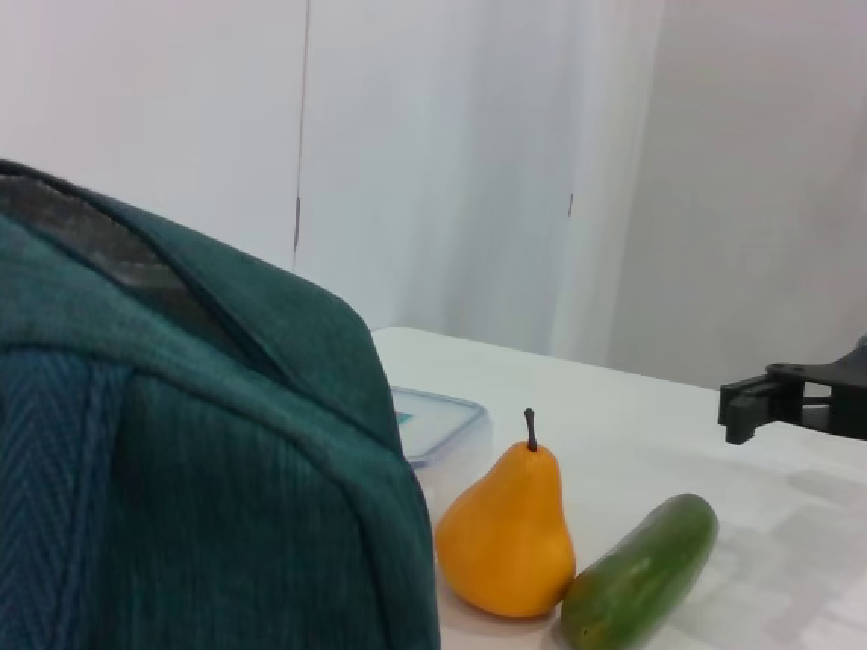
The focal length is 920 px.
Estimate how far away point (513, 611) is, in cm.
41.2
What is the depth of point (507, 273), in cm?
123.9
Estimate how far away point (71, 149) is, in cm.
59.0
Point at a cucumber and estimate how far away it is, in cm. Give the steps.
Position in the image: (619, 602)
Edges: (615, 547), (671, 611)
Size in pixels = √((671 - 615)² + (611 - 547)²) = 85 px
Physical size ≈ 3.7 cm
Distance = focal length × physical size / size in pixels = 920 × 3.7 / 85 = 40.0 cm
